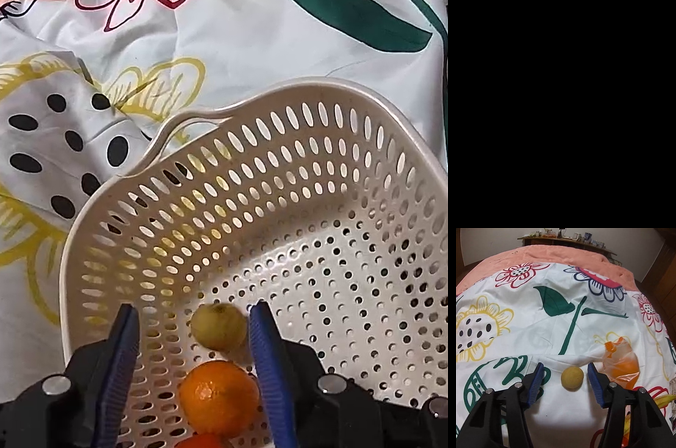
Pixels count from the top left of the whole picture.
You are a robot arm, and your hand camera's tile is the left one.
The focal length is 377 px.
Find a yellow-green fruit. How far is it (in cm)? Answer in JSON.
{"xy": [220, 325], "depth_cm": 17.3}
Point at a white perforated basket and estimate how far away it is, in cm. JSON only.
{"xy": [430, 206], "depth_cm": 11.5}
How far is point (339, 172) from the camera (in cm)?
17.3
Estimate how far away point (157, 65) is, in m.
0.282
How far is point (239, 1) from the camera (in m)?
0.265
